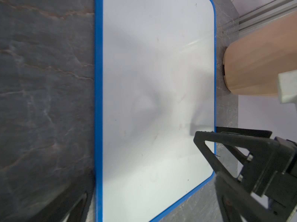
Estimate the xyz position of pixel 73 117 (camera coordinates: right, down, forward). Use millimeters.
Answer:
(-54, 4, 92)

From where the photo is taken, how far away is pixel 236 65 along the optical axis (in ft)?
0.756

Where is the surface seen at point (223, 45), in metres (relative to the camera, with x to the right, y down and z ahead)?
(0.159, -0.128, 0.259)

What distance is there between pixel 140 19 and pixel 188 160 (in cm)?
17.3

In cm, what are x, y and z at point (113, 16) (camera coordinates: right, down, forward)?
(-3.0, -7.6, 10.6)

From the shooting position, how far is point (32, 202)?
7.9cm

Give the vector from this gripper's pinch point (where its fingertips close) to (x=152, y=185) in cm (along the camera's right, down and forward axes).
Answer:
(0.2, 2.7, 4.0)

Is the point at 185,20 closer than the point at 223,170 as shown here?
No

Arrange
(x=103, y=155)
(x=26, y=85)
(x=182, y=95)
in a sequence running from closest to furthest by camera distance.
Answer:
1. (x=26, y=85)
2. (x=103, y=155)
3. (x=182, y=95)

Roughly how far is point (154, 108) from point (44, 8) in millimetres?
110

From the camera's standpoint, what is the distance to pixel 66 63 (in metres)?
0.089

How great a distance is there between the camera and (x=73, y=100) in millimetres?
92

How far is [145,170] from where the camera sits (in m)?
0.130

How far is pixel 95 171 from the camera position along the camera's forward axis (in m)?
0.101

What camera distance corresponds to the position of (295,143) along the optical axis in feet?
0.412

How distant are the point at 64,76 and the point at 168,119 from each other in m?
0.109

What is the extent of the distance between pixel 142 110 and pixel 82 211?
0.085 meters

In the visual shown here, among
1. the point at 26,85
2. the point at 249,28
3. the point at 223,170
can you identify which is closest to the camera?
the point at 26,85

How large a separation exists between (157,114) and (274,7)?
430mm

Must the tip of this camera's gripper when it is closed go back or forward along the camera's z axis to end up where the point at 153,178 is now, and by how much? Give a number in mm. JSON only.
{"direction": "forward", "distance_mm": 41}

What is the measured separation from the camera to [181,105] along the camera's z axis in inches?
6.49

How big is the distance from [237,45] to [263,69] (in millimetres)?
64

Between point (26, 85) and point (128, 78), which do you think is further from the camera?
point (128, 78)

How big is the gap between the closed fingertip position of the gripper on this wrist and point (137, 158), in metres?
0.031

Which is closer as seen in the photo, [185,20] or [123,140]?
[123,140]

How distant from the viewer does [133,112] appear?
120mm

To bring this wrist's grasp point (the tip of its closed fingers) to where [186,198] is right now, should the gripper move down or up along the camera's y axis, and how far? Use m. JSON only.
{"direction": "down", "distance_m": 0.066}
